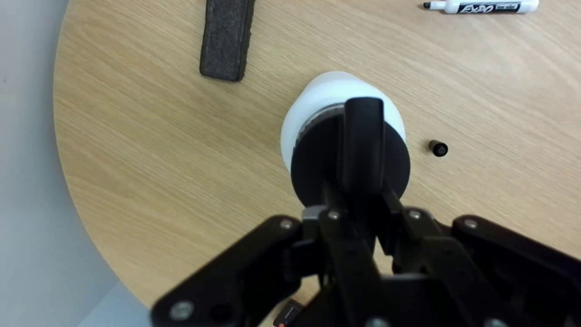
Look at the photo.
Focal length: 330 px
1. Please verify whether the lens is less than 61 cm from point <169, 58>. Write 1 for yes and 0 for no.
1
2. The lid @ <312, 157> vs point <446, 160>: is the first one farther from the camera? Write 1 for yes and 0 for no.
0
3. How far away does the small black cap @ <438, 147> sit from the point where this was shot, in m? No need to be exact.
Estimated at 0.40 m.
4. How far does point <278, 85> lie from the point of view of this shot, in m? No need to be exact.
The camera is 0.42 m from point <278, 85>.
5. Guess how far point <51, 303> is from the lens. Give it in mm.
Maybe 674 mm.
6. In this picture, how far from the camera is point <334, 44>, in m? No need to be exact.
It's roughly 0.40 m from the lens.
